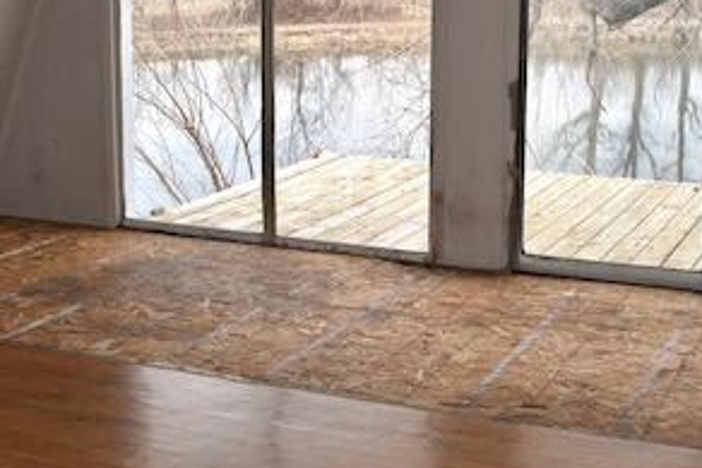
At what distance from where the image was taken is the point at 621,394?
486 cm

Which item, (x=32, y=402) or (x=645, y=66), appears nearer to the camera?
(x=32, y=402)

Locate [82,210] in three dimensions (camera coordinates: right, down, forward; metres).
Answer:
(-1.54, -0.14, 7.74)

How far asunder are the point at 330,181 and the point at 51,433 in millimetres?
2989

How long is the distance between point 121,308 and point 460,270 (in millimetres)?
1729

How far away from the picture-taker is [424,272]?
6.68 meters

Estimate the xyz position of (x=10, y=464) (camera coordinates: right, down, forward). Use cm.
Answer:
(-108, 73, 434)

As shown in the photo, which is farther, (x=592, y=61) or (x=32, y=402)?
(x=592, y=61)

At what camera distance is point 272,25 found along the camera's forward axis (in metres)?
7.09

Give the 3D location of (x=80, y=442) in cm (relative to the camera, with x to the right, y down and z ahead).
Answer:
(-89, 69, 451)

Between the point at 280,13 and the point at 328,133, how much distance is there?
0.70m

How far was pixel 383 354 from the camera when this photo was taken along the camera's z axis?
5379 mm

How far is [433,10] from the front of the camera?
660 centimetres

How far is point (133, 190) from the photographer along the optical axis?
7.68 metres

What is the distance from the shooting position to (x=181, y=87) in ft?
24.4

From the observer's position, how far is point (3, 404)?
4.87 m

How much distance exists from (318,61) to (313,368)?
2331mm

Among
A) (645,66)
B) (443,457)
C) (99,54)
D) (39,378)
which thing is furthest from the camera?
(99,54)

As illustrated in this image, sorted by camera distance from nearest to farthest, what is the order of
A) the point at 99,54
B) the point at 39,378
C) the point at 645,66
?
1. the point at 39,378
2. the point at 645,66
3. the point at 99,54

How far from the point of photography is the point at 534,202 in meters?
6.63

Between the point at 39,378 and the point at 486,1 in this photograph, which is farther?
the point at 486,1

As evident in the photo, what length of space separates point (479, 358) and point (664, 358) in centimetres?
76

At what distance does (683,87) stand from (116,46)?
3192 millimetres
